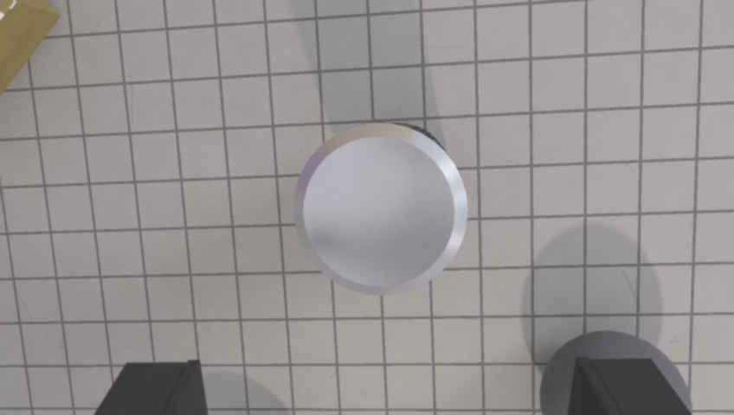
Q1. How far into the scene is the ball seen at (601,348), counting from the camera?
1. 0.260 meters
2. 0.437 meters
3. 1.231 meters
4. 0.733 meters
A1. 1

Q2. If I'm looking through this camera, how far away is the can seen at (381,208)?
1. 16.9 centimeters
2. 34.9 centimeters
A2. 1

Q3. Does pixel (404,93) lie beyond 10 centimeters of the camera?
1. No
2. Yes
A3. 2

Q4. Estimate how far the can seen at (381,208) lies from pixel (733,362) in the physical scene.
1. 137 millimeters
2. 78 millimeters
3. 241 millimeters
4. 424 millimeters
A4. 3

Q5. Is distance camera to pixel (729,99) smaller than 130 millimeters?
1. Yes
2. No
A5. 2

